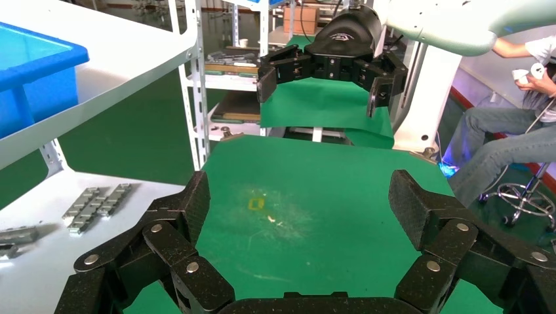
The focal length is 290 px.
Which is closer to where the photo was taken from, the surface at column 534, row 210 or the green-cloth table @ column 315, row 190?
The green-cloth table @ column 315, row 190

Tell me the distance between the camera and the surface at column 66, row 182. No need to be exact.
Roughly 76 cm

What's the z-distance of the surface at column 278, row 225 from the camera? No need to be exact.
Roughly 54 cm

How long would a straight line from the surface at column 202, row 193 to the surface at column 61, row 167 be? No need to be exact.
Roughly 88 cm

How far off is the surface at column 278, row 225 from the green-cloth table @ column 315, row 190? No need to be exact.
Roughly 13 cm

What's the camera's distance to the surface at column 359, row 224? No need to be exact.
Roughly 56 cm

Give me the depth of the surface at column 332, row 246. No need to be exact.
Roughly 51 cm

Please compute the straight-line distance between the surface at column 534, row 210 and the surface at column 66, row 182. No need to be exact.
Roughly 253 cm

